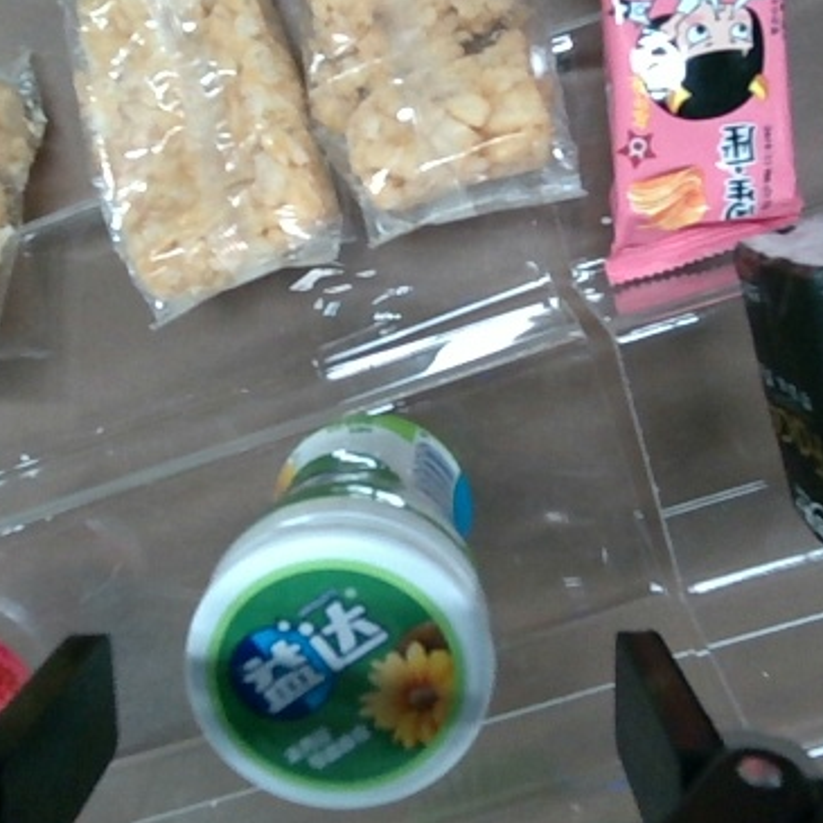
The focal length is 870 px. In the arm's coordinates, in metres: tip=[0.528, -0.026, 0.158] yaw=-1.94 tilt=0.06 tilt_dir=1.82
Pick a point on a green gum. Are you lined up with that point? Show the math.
Green gum: at (343, 648)
Where the gripper would land: (372, 642)
Error right in the picture ≈ -0.004 m
Error up in the picture ≈ 0.000 m
Picture right, in the arm's axes = (cos(yaw), sin(yaw)) = (cos(-1.94), sin(-1.94)) = (-0.361, -0.933)
Picture up, in the arm's axes = (-sin(yaw), cos(yaw)) = (0.933, -0.361)
Move = error right × picture right + error up × picture up = -0.004 × (-0.361, -0.933) + 0.000 × (0.933, -0.361) = (0.001, 0.004) m
New position = tip + move = (0.528, -0.026) + (0.001, 0.004) = (0.529, -0.022) m
Length of the move = √(0.001² + 0.004²) = 0.004 m
Lined up (within 0.02 m)? 0.004 < 0.02, so yes
